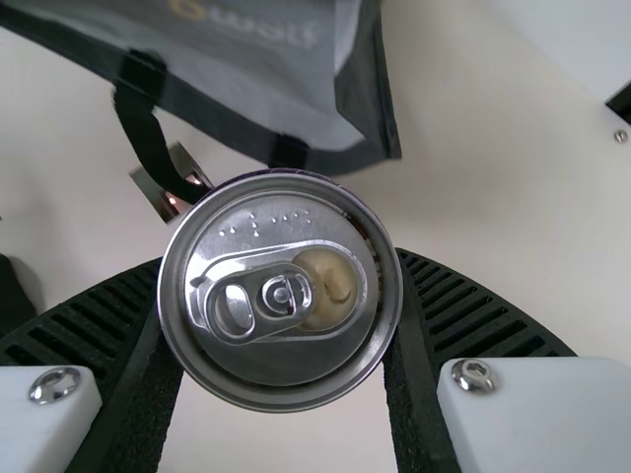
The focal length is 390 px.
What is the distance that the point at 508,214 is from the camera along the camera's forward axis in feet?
1.250

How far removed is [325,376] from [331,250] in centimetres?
2.9

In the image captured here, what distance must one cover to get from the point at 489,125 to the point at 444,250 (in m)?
0.149

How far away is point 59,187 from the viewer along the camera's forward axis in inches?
15.12

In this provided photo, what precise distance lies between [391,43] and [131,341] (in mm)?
445

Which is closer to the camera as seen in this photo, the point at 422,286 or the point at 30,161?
the point at 422,286

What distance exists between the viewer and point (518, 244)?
14.67 inches

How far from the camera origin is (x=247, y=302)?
8.5cm

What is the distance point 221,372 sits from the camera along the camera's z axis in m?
0.087

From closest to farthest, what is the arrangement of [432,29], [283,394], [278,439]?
[283,394] → [278,439] → [432,29]

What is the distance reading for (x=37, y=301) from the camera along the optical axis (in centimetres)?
35.5

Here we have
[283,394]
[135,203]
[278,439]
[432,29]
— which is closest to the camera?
[283,394]

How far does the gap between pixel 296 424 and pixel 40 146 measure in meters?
0.375

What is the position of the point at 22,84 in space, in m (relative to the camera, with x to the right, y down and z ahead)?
(-0.319, -0.165, 0.416)

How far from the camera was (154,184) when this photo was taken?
0.387 metres

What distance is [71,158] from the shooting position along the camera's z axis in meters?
0.393

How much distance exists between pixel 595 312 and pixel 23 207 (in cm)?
55.8

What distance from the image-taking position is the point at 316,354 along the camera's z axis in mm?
88

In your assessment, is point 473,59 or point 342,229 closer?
point 342,229

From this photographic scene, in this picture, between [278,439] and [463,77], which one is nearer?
[278,439]

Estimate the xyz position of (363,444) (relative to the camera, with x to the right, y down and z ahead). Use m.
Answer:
(0.040, 0.176, 0.325)

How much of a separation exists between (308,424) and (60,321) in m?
0.288

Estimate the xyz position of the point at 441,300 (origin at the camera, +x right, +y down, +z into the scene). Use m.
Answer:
(0.030, 0.015, 0.091)
